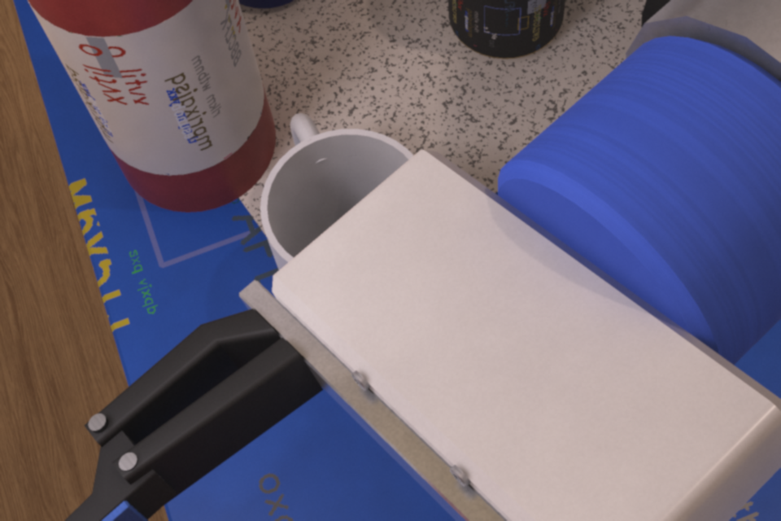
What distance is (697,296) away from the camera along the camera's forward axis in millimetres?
236

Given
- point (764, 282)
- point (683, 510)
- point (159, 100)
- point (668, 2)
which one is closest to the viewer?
point (683, 510)

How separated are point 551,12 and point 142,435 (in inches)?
16.23

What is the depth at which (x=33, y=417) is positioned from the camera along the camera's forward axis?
5.097 feet

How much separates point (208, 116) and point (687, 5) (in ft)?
1.064

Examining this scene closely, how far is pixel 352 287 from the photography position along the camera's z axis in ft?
0.882

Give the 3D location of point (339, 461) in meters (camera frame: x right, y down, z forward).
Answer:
(-0.025, 0.097, 0.553)

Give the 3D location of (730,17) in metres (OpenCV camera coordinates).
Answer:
(0.075, -0.054, 0.253)

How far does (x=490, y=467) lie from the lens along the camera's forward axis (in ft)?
0.765

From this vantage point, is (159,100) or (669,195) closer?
(669,195)

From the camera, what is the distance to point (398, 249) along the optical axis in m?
0.272

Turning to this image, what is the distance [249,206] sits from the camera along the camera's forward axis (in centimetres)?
61.7

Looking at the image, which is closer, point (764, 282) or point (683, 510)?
point (683, 510)

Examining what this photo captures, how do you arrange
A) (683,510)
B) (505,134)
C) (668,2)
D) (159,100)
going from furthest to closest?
(505,134) > (159,100) > (668,2) > (683,510)

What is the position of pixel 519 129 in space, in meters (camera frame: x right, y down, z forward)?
(0.071, -0.072, 0.627)

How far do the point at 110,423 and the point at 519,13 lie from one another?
1.310 feet

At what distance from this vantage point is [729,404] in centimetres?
22.7

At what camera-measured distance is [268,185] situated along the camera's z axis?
50.3 cm

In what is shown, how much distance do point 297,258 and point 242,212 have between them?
13.53 inches

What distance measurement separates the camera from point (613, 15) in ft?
2.151

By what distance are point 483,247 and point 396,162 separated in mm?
257

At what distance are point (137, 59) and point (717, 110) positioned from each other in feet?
1.029
